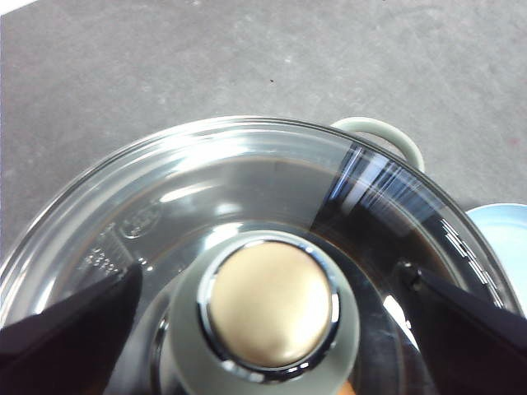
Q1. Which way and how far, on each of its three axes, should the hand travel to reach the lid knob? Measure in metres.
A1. Right 0.000 metres / down 0.002 metres / back 0.015 metres

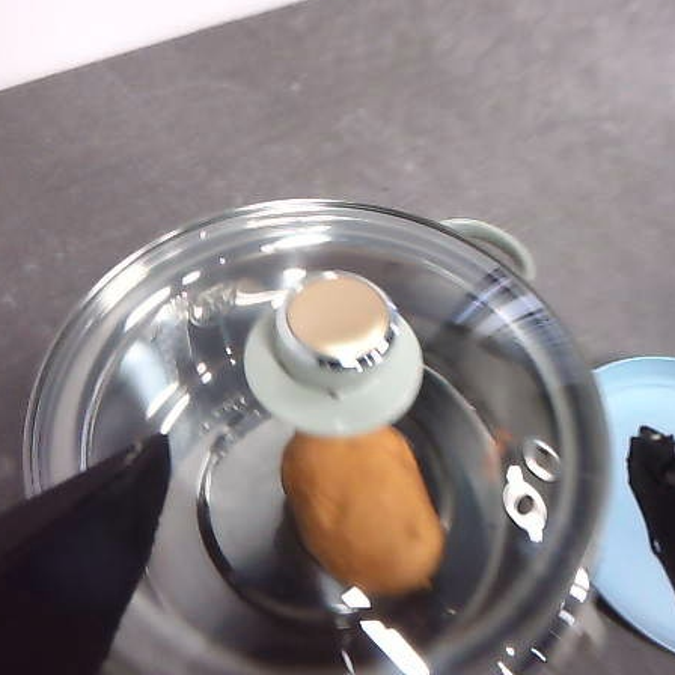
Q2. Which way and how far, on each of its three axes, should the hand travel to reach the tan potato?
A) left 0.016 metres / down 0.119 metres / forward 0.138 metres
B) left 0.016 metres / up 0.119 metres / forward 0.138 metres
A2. A)

